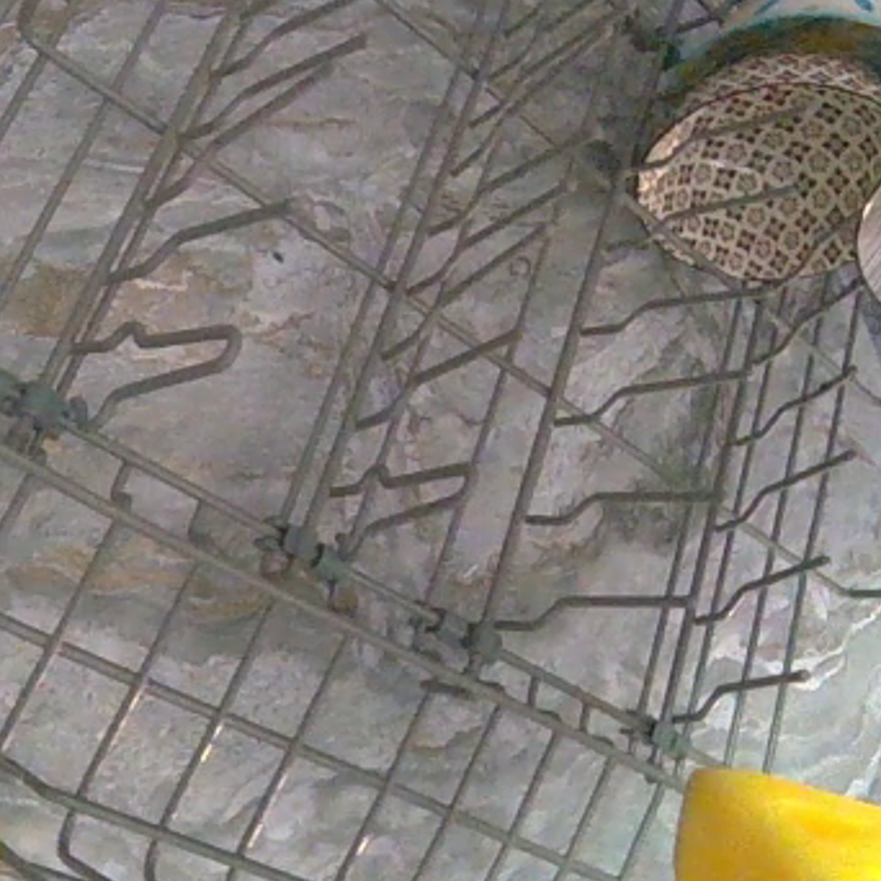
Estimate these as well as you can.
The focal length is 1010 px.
Operator: The patterned bowl near 768,150 within 20 cm of the fingers' ends? Answer yes or no.
Robot: No
Operator: How deep is the tines near 227,356 relative to the fingertips, in the gripper's pointing direction? Roughly is fine.
Robot: 29 cm
Operator: I'm aiming for the tines near 227,356: left or right from here?
Robot: Left
